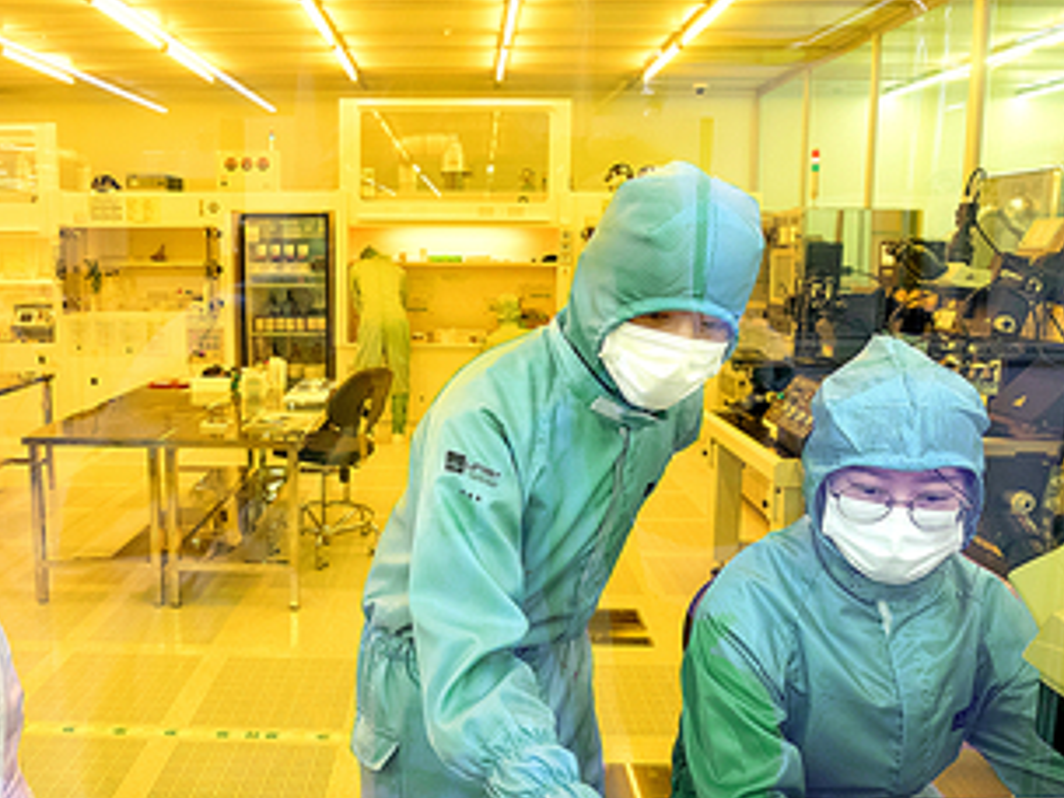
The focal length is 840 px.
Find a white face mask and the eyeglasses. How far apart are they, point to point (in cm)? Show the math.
White face mask: at (890, 544), depth ~ 91.2 cm
Eyeglasses: at (880, 505), depth ~ 90.8 cm
Offset across the image ~ 4.5 cm
Depth offset = 91.2 - 90.8 = 0.4 cm
Straight-line distance = sqrt(offset across the image**2 + depth offset**2) = sqrt(4.5**2 + 0.4**2) = 4.5 cm
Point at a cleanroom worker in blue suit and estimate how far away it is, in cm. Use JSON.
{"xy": [537, 593], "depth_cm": 96.2}
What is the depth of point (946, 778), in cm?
97.7
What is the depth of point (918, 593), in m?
0.935
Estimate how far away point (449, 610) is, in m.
0.828
